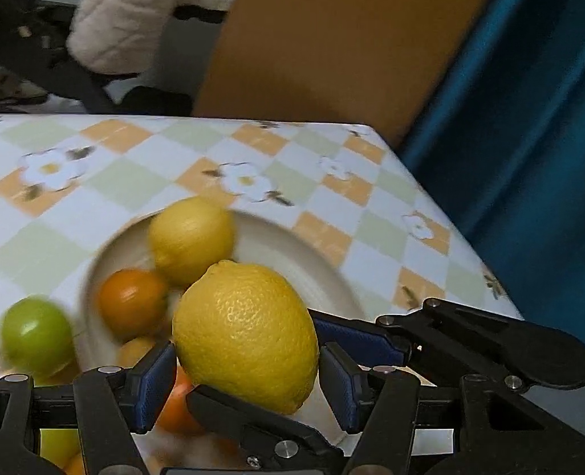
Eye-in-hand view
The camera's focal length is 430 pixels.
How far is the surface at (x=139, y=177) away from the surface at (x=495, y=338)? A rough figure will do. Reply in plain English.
304 mm
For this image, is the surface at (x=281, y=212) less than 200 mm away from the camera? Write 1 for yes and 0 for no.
0
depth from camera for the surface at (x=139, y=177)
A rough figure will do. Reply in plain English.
352 mm, roughly.
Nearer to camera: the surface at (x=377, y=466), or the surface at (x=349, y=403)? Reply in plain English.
The surface at (x=377, y=466), it seems.
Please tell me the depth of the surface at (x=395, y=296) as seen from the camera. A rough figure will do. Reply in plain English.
379 mm.
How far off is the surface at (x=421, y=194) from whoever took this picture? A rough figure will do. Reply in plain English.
Estimated at 540 mm.
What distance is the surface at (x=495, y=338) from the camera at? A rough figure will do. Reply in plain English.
That's 160 mm.
